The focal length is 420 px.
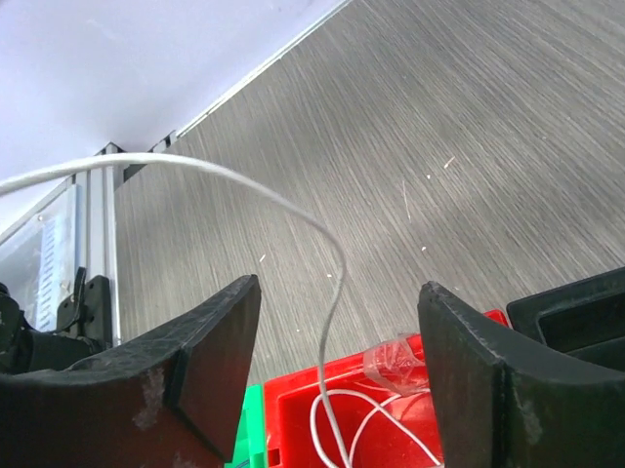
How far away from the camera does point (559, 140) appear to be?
10.21 inches

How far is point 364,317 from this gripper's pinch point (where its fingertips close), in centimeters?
14.3

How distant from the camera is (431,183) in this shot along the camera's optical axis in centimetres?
29.8

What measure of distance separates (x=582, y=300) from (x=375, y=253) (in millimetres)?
160

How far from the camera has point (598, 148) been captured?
244mm

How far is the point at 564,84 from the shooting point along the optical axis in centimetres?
27.3

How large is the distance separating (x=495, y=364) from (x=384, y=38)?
0.378m

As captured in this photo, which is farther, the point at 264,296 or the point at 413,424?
the point at 264,296

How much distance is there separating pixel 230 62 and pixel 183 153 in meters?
0.145

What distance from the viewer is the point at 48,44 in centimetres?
48.0

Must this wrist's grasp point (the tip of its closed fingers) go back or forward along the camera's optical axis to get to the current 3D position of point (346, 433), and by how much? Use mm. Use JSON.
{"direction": "forward", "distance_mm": 81}

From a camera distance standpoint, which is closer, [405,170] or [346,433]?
[346,433]

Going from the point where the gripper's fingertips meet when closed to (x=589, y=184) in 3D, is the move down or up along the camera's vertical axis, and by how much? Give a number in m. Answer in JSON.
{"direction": "up", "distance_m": 0.049}

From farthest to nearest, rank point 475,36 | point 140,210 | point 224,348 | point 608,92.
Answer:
point 140,210 → point 475,36 → point 608,92 → point 224,348

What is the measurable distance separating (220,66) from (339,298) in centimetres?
38.2

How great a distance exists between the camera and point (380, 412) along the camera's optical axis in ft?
0.789

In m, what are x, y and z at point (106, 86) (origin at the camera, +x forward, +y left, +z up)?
(0.531, 0.248, 0.179)

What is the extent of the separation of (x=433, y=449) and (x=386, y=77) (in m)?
0.292

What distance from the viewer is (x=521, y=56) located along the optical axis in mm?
300

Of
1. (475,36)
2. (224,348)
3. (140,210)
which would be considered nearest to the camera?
(224,348)

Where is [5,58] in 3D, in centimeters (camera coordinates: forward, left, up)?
(48.0, 32.9, 19.0)

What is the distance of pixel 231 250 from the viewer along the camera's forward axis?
0.381m

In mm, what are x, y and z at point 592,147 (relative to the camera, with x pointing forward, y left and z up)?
(247, -173, 53)

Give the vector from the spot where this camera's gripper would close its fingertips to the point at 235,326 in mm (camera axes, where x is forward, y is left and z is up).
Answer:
(-32, 30, -5)

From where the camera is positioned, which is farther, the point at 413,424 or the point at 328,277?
the point at 328,277

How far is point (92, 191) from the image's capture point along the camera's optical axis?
1.843ft

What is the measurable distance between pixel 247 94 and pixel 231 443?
0.414 meters
